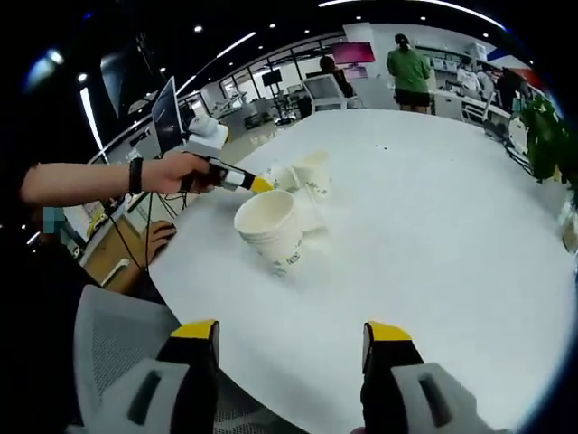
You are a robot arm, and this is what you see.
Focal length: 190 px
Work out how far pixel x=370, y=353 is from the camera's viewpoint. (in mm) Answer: The depth is 71 mm.
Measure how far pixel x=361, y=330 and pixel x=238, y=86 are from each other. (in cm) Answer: My estimate is 638.5 cm.
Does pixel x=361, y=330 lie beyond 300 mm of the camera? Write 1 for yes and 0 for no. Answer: 0
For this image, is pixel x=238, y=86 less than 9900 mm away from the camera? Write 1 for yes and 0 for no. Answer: 1
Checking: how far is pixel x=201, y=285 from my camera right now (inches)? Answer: Depth: 11.8 in.
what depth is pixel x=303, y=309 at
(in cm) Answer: About 22.2 cm.
